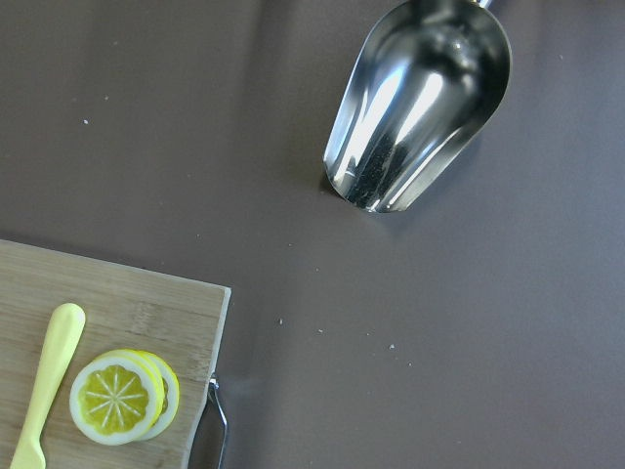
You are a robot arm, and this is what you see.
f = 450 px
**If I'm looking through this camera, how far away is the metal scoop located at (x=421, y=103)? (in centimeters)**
Approx. 30.4 centimeters.

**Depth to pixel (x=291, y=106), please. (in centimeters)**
Approx. 33.1 centimeters.

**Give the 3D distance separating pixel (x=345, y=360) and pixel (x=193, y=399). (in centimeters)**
Approx. 10.6 centimeters.

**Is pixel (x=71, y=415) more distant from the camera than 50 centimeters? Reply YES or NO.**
NO.

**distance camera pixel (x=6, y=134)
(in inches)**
Approx. 13.2 inches.

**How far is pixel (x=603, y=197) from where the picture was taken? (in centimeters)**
Approx. 32.0 centimeters.

